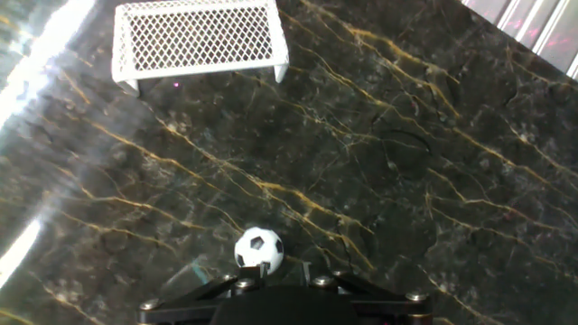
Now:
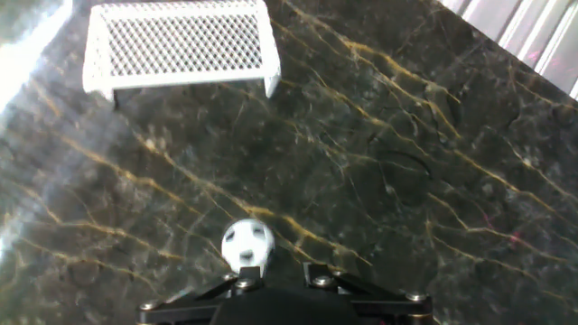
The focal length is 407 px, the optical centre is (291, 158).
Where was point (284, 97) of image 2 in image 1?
[293, 83]
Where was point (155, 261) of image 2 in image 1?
[178, 231]
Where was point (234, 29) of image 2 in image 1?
[245, 21]
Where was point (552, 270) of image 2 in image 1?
[545, 238]
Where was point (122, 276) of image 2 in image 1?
[148, 244]
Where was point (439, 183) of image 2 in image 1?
[438, 159]
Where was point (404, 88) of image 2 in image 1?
[405, 71]
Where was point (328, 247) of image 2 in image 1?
[334, 218]
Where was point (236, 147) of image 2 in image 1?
[249, 129]
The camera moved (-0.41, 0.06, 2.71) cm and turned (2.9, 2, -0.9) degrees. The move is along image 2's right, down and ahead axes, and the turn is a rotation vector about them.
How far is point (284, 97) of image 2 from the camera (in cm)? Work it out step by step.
Match in image 1: (293, 83)
Lens distortion: small
With the camera's turn undone = (293, 83) rotated by (-2.9, -2, 0.9) degrees = (280, 104)
Parallax in y = 104 - 97 = 7 px, too small to triangulate
Estimated depth: about 30.5 cm
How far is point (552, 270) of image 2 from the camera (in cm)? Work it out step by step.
Match in image 1: (545, 238)
Lens distortion: small
With the camera's turn undone = (545, 238) rotated by (-2.9, -2, 0.9) degrees = (527, 262)
Parallax in x = 527 - 552 = -25 px
Pixels from centre = 527 - 291 = 236 px
Depth = (focal length * move right - pixels from centre * move ahead) / parallax = (407 * (-0.41) - 236 * 2.71) / (-25) = (-166.87 - 639.56) / (-25) = -806.43 / (-25) = 32.3 cm
